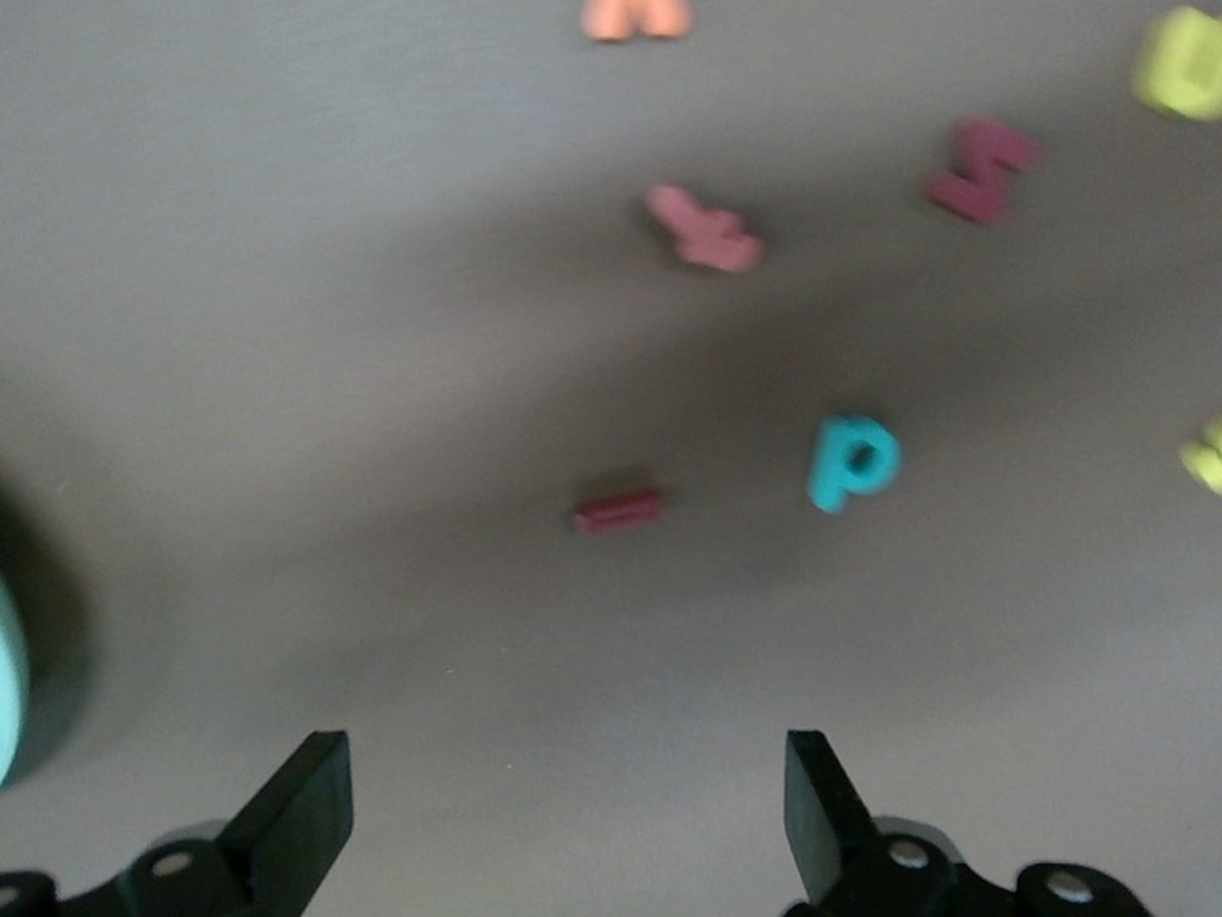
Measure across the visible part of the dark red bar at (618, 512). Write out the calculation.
True size ≈ 3.0 cm
Endpoints: (575, 522), (660, 503)
Size in pixels = √((660 − 575)² + (522 − 503)²) = 87 px
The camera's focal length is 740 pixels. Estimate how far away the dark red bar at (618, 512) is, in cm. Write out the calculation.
Depth = focal length × true size / size in pixels = 740 × 3.0 / 87 = 25.5 cm
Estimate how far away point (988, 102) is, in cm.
21.2
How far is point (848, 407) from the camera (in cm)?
24.8
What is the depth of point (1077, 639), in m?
0.300
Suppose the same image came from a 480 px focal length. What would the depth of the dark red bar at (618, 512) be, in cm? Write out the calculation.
Depth = focal length × true size / size in pixels = 480 × 3.0 / 87 = 16.6 cm
